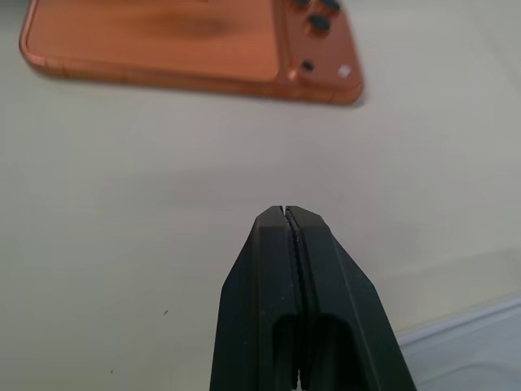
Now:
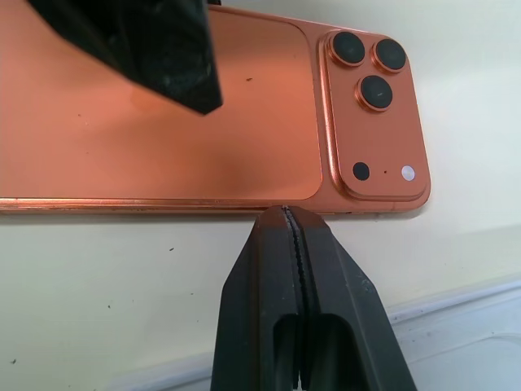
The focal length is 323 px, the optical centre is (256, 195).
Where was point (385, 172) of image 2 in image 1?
moved
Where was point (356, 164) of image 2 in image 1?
moved
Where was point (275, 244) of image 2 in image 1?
on the gripper
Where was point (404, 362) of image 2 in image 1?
on the gripper
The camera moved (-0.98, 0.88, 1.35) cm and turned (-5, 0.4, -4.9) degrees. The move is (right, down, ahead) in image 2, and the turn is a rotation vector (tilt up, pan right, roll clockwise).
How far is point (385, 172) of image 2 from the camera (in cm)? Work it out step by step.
Same point in image 1: it moved, so can't triangulate
Depth ~ 11.5 cm
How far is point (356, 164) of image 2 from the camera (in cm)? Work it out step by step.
Same point in image 1: it moved, so can't triangulate
Depth ~ 11.3 cm
